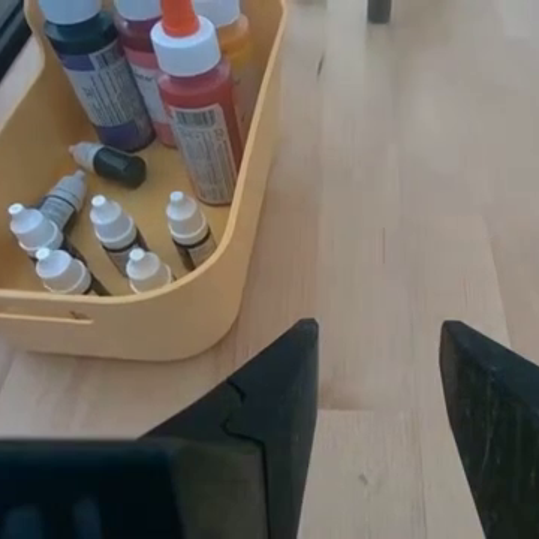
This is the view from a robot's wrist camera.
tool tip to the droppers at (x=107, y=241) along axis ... 11.3cm.
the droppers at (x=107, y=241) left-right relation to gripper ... Left.
